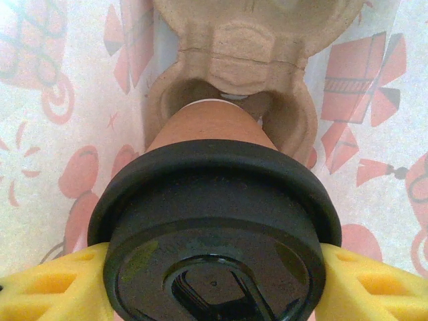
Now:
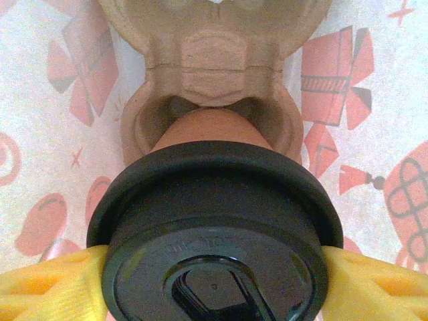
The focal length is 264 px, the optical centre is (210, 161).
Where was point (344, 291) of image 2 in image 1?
on the gripper
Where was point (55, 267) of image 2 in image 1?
on the gripper
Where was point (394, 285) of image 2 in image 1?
on the gripper
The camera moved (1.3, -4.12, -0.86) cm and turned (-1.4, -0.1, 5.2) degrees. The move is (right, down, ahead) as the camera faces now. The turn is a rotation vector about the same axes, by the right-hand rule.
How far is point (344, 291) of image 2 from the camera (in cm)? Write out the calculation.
Match in image 1: it moves with the camera, so can't triangulate
Depth ~ 7.2 cm
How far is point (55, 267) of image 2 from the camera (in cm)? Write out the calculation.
Match in image 1: it moves with the camera, so can't triangulate
Depth ~ 7.3 cm
